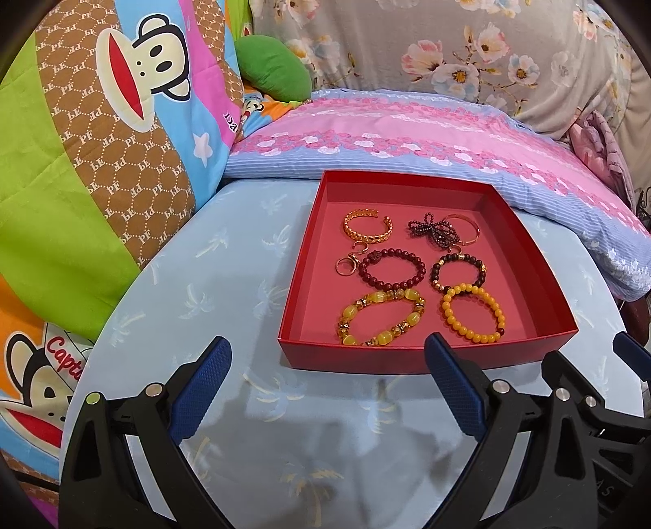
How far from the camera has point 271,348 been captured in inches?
7.73

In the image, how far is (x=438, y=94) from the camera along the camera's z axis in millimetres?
830

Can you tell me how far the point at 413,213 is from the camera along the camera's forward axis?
31.5 centimetres

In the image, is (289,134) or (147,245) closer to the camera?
(147,245)

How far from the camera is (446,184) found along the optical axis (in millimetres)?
297

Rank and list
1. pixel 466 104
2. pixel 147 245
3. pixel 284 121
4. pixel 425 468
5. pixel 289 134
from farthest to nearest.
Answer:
pixel 466 104 → pixel 284 121 → pixel 289 134 → pixel 147 245 → pixel 425 468

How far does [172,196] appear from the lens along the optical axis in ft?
0.95

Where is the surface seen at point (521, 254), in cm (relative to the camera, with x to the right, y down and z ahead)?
(22.0, -1.1, 21.8)

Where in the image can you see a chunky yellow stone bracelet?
[380, 319]

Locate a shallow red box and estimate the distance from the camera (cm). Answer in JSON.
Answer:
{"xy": [407, 358], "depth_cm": 14.6}

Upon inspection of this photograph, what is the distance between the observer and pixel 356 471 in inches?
4.88

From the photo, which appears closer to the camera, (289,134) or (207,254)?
(207,254)

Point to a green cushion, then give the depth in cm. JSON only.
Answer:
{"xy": [272, 67], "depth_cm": 60.9}

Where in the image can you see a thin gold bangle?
(472, 230)

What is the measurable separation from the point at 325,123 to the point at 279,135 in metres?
0.13

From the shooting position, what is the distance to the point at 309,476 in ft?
0.40

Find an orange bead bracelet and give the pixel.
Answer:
(474, 313)

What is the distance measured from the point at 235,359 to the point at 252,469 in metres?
0.09

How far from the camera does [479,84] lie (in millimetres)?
715

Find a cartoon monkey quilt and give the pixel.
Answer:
(101, 142)

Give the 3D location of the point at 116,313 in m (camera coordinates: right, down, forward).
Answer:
(-0.240, 0.057, 0.209)

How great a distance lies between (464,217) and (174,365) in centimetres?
37.9

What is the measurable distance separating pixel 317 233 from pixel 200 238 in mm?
162
